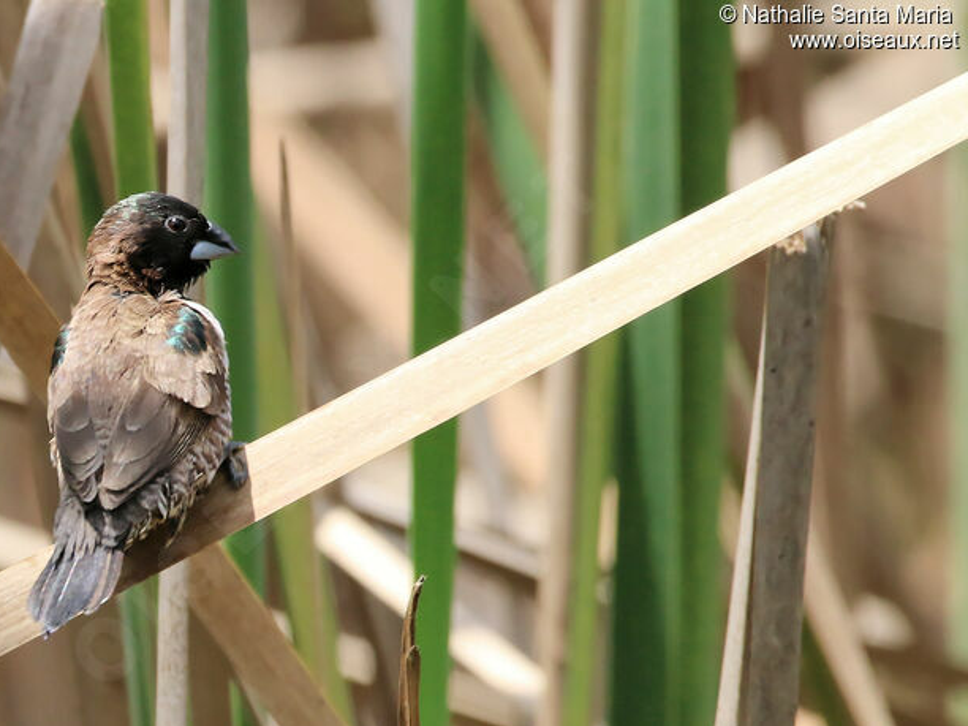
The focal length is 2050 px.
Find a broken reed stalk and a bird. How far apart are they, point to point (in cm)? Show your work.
Broken reed stalk: pixel (772, 555), depth ≈ 38.9 cm
Bird: pixel (133, 399), depth ≈ 41.8 cm
Gap across the image ≈ 12.8 cm
Depth gap = 41.8 − 38.9 = 2.9 cm
Straight-line distance = √(gap across the image² + depth gap²) = √(12.8² + 2.9²) = 13.1 cm
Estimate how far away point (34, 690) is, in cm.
60.0
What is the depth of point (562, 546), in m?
0.457
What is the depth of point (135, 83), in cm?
39.8
